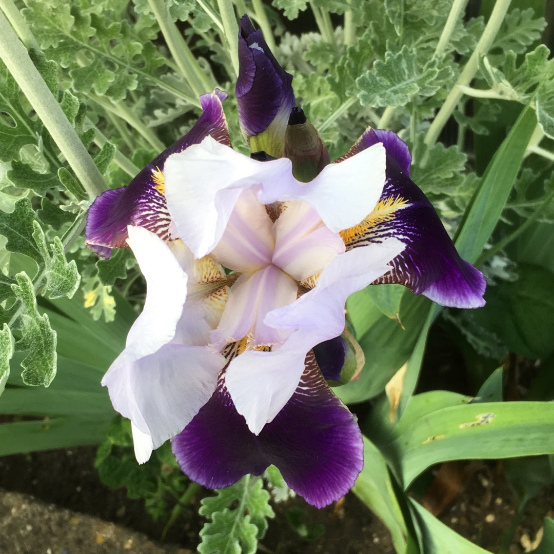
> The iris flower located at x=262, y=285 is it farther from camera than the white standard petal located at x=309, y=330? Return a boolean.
true
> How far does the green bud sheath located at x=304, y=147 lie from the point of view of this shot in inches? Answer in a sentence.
The image puts the green bud sheath located at x=304, y=147 at a depth of 9.5 in.
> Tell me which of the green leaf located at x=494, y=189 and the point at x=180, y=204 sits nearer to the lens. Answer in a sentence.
The green leaf located at x=494, y=189 and the point at x=180, y=204 differ in depth, and the closer of them is the point at x=180, y=204.
